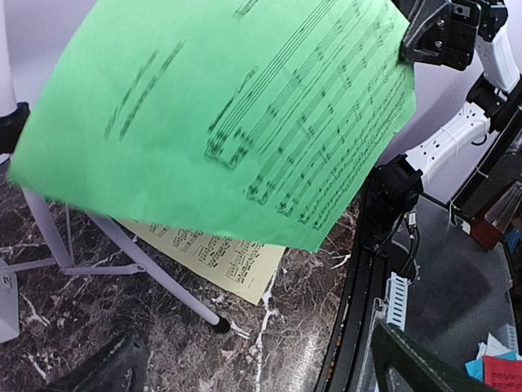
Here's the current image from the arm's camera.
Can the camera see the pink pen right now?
nope
